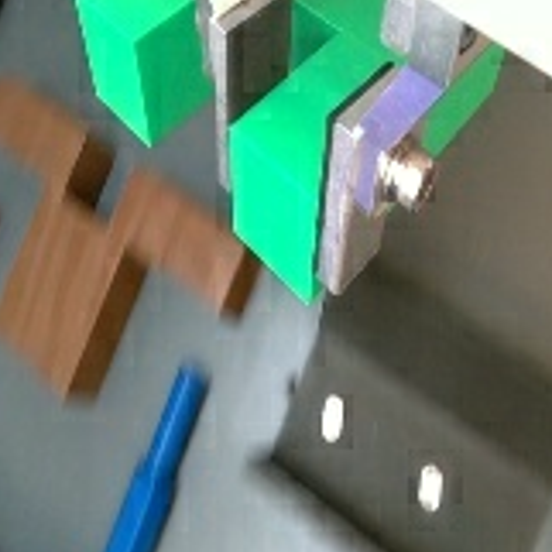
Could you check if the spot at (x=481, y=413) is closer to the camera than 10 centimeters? No
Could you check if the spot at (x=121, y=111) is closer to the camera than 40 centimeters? Yes
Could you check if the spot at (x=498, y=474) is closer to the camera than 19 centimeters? No
